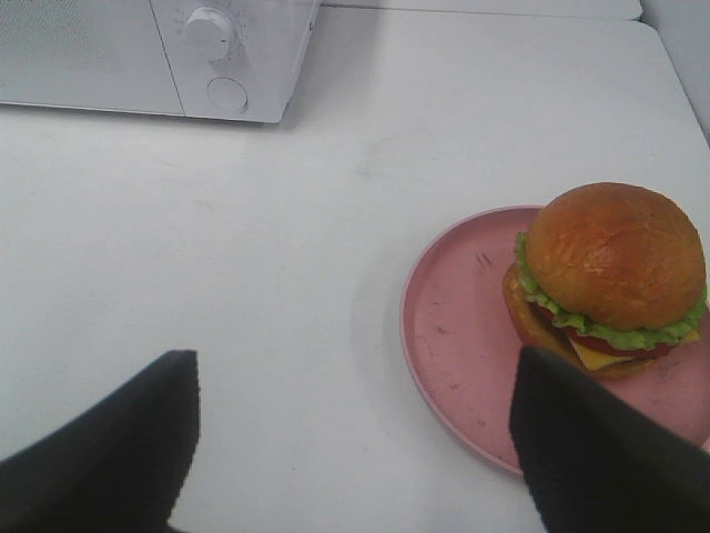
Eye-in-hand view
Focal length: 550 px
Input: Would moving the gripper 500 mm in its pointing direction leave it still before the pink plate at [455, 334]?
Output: no
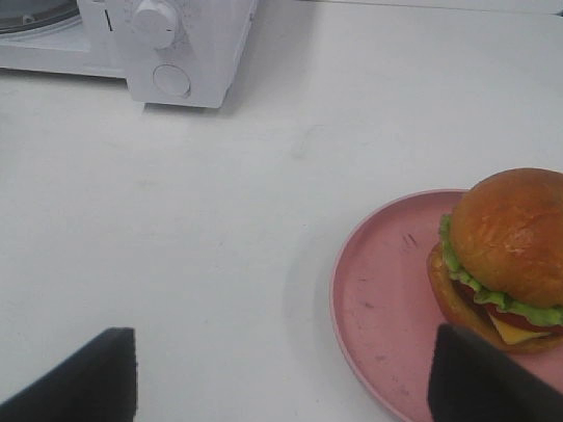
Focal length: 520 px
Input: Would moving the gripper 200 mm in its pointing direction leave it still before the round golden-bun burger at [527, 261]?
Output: no
